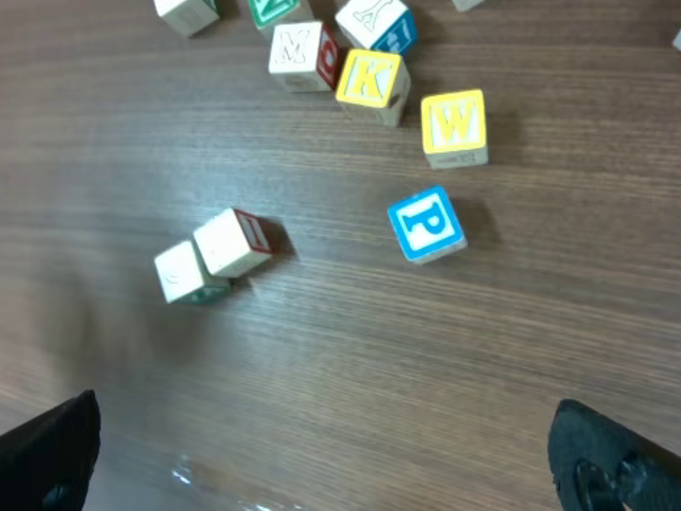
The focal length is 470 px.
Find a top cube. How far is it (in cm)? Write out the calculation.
Location: (376, 22)
Opposite edges: (337, 14), (414, 26)
Span in pixels = sqrt((414 - 337)^2 + (26 - 14)^2) = 78 px
Physical span: about 4.3 cm
Distance = focal length * physical span / span in pixels = 470 * 4.3 / 78 = 25.9 cm
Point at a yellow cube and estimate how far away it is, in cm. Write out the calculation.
Location: (373, 91)
Opposite edges: (341, 78), (408, 93)
Span in pixels = sqrt((408 - 341)^2 + (93 - 78)^2) = 69 px
Physical span: about 3.9 cm
Distance = focal length * physical span / span in pixels = 470 * 3.9 / 69 = 26.6 cm
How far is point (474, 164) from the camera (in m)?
0.253
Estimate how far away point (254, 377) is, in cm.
28.9
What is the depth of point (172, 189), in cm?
32.6
